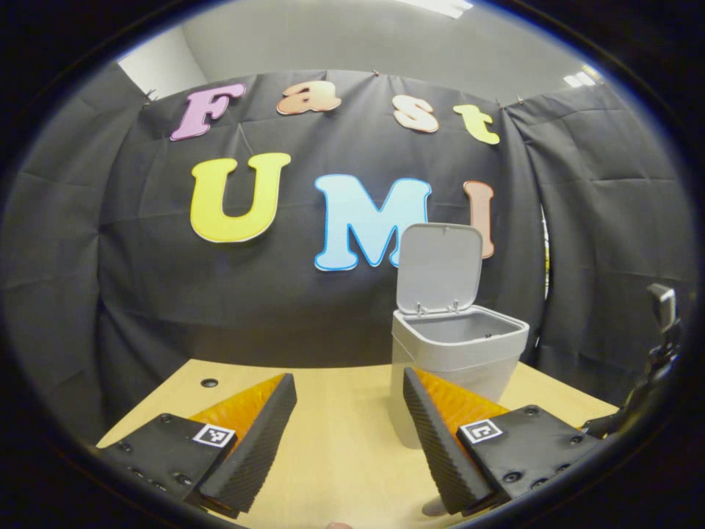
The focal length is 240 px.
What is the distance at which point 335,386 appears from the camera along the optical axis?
61.7 cm

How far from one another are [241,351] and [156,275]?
1.494 ft

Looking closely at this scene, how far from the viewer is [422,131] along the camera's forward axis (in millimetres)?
760

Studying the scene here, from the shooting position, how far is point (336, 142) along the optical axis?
2.378 ft

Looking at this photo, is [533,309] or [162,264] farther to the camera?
[533,309]

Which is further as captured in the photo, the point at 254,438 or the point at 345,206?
the point at 345,206

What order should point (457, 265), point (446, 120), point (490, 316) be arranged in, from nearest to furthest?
1. point (490, 316)
2. point (457, 265)
3. point (446, 120)

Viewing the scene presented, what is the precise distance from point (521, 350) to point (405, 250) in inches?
12.65

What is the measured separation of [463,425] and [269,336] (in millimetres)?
742

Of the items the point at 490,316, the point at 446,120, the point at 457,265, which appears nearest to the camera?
the point at 490,316

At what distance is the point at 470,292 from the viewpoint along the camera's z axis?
0.506m

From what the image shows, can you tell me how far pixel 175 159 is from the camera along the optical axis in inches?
25.12

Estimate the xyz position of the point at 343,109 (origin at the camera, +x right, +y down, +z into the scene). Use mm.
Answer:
(-29, -682, 722)

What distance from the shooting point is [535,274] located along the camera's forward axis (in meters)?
0.854

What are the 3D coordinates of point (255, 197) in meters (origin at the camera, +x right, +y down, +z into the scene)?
(-0.311, -0.249, 0.684)

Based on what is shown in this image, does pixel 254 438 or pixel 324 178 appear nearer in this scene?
pixel 254 438

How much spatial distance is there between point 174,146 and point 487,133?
53.95 inches

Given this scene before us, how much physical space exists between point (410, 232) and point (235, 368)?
0.742 m

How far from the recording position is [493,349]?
0.289 m

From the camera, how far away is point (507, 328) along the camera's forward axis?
0.365m

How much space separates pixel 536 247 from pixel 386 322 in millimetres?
814

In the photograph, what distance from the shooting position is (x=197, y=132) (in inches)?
25.69

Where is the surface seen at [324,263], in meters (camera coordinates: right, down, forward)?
(-0.085, -0.004, 0.725)
